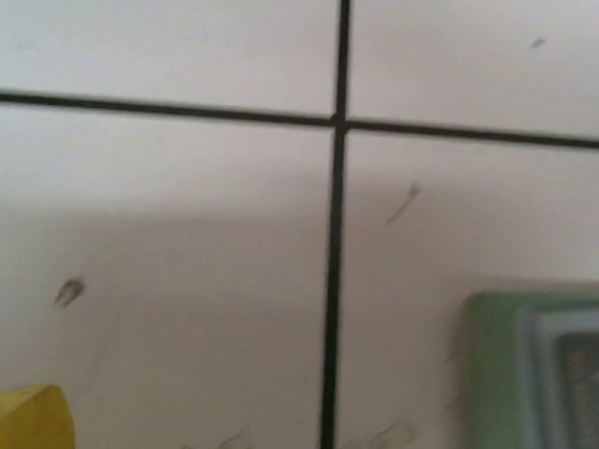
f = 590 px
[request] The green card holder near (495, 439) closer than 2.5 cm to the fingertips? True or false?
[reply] false
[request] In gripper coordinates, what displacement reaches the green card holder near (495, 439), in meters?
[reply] 0.033 m right, 0.040 m down and 0.032 m forward
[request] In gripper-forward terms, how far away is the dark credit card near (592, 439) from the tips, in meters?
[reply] 0.028 m
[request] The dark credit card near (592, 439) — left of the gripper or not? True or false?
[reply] false
